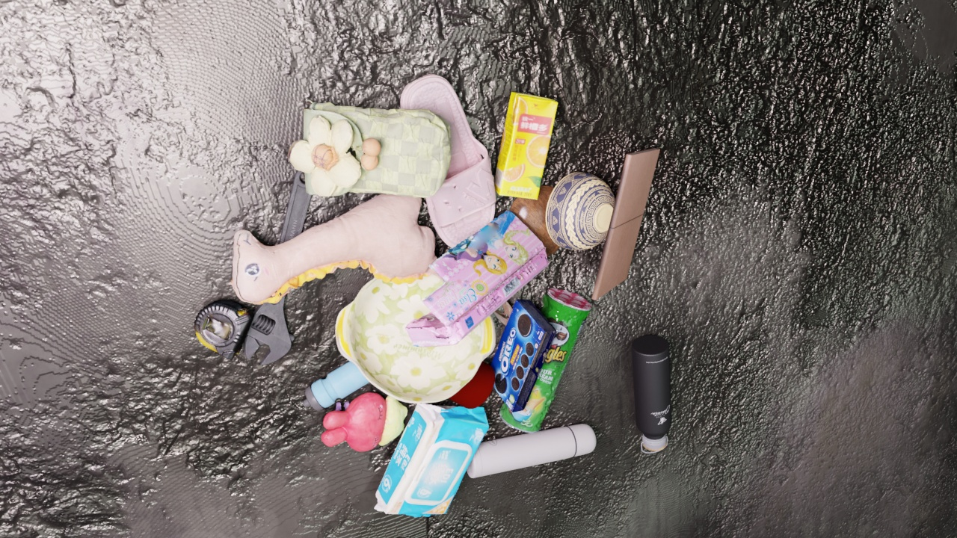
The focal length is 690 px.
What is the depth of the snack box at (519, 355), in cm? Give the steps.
Opposite edges: (538, 310), (502, 400)
Actual size: about 14.5 cm
Size in pixels = sqrt((538 - 502)^2 + (400 - 310)^2) = 97 px
Depth = focal length * actual size / size in pixels = 690 * 14.5 / 97 = 103.1 cm
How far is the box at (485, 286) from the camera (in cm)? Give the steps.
Opposite edges: (408, 336), (531, 231)
Actual size: about 21.1 cm
Size in pixels = sqrt((531 - 408)^2 + (336 - 231)^2) = 162 px
Depth = focal length * actual size / size in pixels = 690 * 21.1 / 162 = 89.9 cm
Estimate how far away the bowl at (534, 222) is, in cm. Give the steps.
Opposite edges: (542, 185), (548, 255)
Actual size: about 10.2 cm
Size in pixels = sqrt((548 - 542)^2 + (255 - 185)^2) = 70 px
Depth = focal length * actual size / size in pixels = 690 * 10.2 / 70 = 100.5 cm
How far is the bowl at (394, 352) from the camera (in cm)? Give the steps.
Opposite edges: (357, 292), (470, 381)
Actual size: about 19.5 cm
Size in pixels = sqrt((470 - 357)^2 + (381 - 292)^2) = 144 px
Depth = focal length * actual size / size in pixels = 690 * 19.5 / 144 = 93.4 cm
